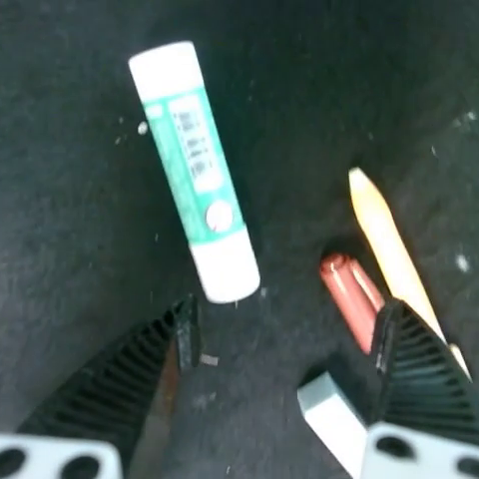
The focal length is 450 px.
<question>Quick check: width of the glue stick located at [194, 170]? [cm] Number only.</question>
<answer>2.1</answer>
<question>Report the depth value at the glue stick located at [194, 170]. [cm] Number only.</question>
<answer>14.6</answer>
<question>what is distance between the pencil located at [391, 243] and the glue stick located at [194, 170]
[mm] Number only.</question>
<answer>77</answer>
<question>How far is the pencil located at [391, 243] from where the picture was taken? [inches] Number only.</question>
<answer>6.5</answer>
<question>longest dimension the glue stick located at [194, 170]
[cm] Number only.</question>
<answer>8.7</answer>
